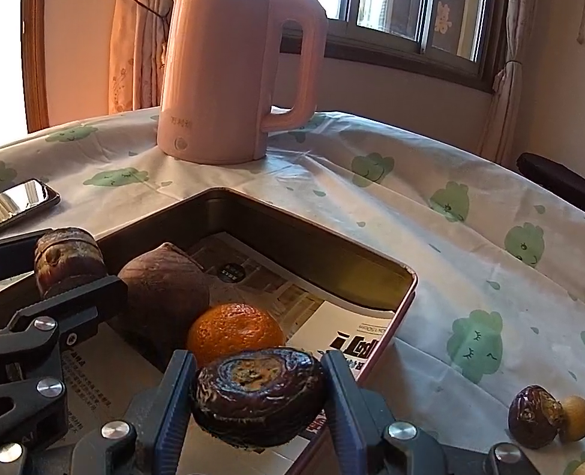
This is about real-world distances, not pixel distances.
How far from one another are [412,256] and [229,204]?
0.150m

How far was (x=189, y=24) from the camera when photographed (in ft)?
1.093

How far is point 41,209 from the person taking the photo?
0.270 metres

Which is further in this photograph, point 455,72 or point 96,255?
point 455,72

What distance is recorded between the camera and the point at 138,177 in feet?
1.150

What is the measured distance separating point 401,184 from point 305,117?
127mm

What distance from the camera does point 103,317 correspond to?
0.416 ft

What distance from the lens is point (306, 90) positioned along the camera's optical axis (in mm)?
378

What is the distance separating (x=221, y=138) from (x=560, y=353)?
0.387m

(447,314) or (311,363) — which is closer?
(311,363)

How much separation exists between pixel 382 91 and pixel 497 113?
98.2 cm

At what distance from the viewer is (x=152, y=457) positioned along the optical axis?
6.4cm

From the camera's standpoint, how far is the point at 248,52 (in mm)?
354

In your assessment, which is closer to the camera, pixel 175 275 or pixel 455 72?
pixel 175 275

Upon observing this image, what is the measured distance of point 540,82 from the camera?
6.043ft

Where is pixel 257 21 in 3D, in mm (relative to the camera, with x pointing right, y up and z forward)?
(-31, 227, 337)

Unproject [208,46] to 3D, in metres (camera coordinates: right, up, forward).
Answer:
(-0.083, 0.203, 0.343)

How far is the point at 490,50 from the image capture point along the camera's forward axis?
1.793 m

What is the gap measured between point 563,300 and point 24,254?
40.1 cm

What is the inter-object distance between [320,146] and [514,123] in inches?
84.32

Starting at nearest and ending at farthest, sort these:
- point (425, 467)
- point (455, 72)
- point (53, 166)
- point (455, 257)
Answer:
point (425, 467) < point (455, 257) < point (53, 166) < point (455, 72)

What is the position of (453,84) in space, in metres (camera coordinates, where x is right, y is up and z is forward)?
(0.865, 0.818, 1.707)

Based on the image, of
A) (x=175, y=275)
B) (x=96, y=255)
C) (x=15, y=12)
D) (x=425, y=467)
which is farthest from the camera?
(x=15, y=12)
